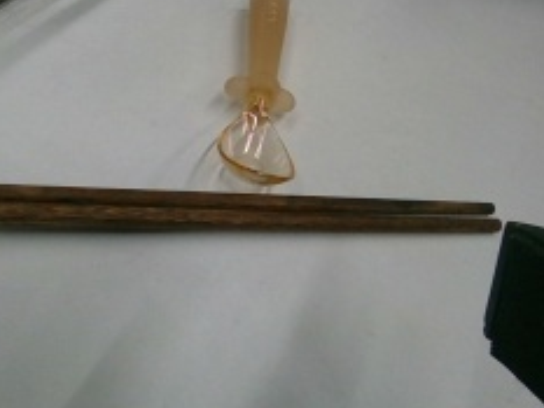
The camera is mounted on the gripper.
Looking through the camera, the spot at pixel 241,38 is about 9.1 inches away.
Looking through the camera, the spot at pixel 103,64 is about 7.7 inches away.
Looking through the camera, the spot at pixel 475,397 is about 5.9 inches away.
